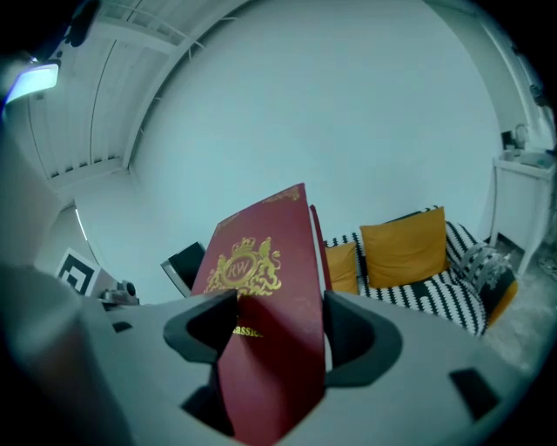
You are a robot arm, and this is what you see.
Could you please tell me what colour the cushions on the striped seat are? The cushions are a mustard yellow colour.
Say how far the point at <206, 307> is from the book at pixel <265, 340>. Round it. 2 in
From where this photo was taken, how far away is the point at <200, 250>? Round it. 53 in
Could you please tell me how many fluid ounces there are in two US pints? 32 US fluid ounces.
How much depth separates the book at pixel <265, 340> from the point at <240, 147>? Round it. 28 in
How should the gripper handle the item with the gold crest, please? It would be best to hold it firmly but gently on both sides, so that its cover isn't scratched or bent.
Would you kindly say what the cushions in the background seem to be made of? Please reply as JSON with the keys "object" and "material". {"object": "cushions", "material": "fabric"}
